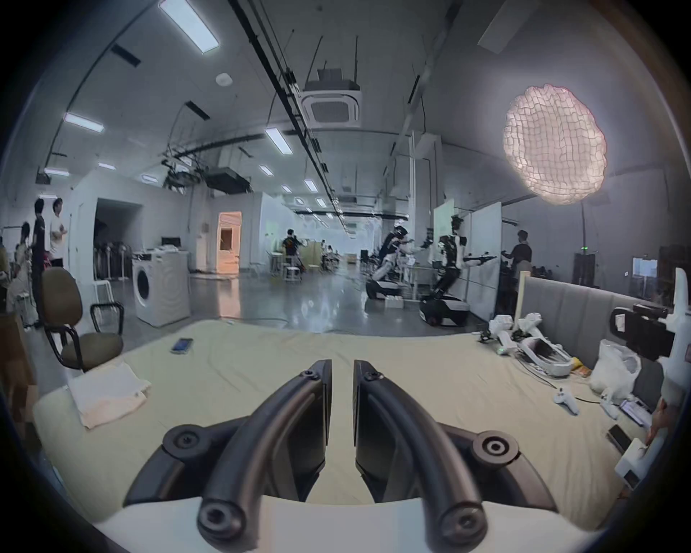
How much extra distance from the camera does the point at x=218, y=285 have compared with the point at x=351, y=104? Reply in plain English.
The point at x=218, y=285 is more remote from the camera than the point at x=351, y=104 by 202 centimeters.
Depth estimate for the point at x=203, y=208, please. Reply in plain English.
In camera coordinates, the point at x=203, y=208 has a depth of 586 centimeters.
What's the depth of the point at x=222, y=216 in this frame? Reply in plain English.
Relative to the camera, the point at x=222, y=216 sits at a depth of 654 centimeters.
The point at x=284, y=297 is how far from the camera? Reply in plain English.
The range from the camera to the point at x=284, y=297 is 382 centimeters.
